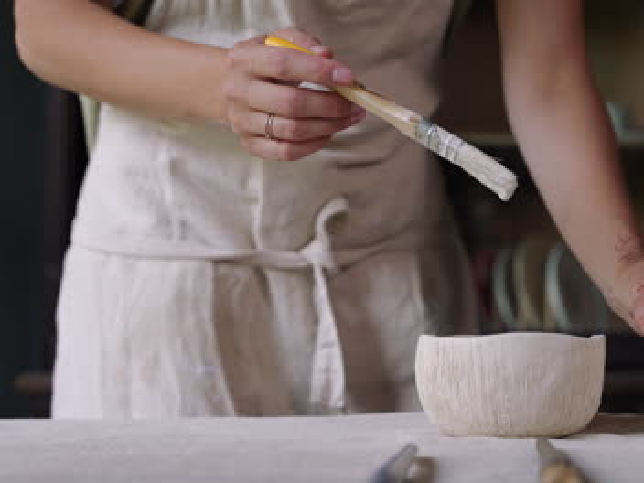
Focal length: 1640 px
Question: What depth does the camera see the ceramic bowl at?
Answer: 114.5 cm

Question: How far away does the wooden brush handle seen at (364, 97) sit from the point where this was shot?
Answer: 123.4 cm

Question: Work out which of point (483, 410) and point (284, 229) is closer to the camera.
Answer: point (483, 410)

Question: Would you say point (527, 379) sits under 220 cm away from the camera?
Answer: yes

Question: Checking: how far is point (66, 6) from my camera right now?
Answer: 145.9 cm

